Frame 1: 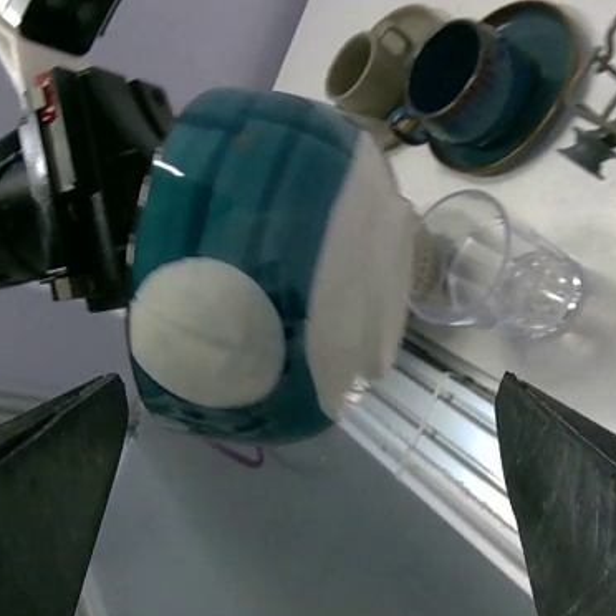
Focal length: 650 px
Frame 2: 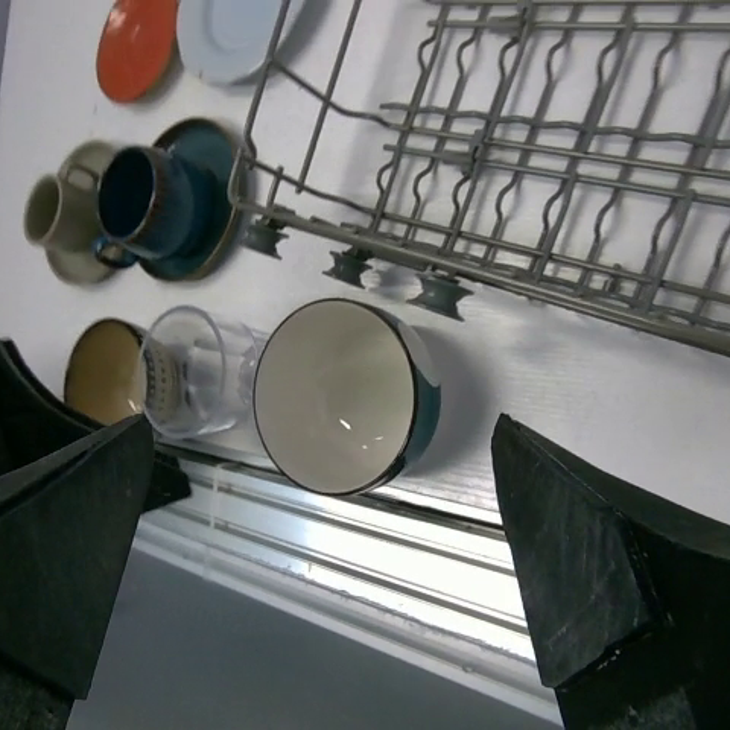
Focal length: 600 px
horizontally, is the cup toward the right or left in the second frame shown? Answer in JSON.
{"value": "left"}
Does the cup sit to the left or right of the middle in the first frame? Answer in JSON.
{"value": "right"}
